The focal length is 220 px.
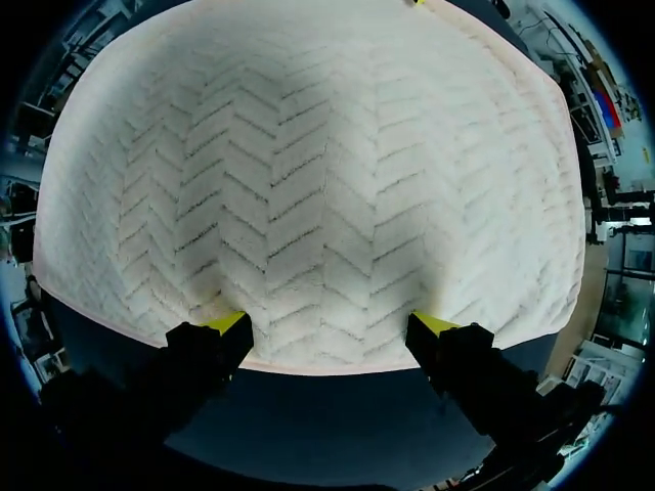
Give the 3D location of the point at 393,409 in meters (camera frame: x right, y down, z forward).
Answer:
(0.042, 0.116, 0.113)

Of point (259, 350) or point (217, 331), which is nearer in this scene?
point (217, 331)

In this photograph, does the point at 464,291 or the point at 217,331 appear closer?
the point at 217,331

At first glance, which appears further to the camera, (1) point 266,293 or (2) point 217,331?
(1) point 266,293

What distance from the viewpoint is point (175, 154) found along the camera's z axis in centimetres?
9.4

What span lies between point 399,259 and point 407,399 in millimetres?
102

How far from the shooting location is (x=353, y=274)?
0.10m

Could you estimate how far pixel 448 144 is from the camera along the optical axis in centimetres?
10.5

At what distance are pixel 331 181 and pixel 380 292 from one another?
5.9 cm

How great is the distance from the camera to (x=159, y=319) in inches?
3.78

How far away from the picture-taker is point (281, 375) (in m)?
0.11

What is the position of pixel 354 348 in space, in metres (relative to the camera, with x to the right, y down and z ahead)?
(0.012, 0.055, 0.104)

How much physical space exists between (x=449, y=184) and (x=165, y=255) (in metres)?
0.17

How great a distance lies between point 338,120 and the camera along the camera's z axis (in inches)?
3.94

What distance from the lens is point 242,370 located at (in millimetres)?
105

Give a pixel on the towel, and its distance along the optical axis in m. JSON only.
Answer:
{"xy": [308, 174], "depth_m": 0.100}

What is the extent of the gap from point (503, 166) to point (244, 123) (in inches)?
6.59

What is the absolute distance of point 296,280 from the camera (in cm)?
10.1
